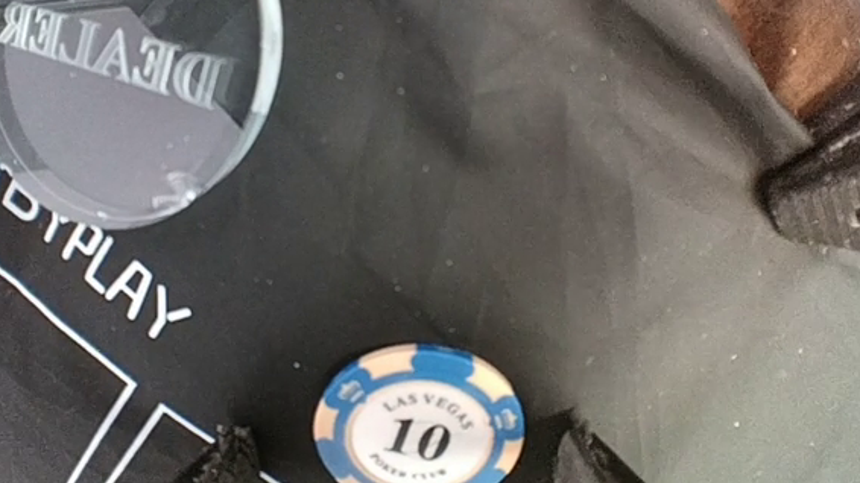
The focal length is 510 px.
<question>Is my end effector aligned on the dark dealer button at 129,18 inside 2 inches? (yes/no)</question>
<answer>no</answer>
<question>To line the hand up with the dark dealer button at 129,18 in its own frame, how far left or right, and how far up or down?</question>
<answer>4.7 centimeters left and 8.3 centimeters up</answer>
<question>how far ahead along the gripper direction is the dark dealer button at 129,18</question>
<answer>1.7 centimeters</answer>
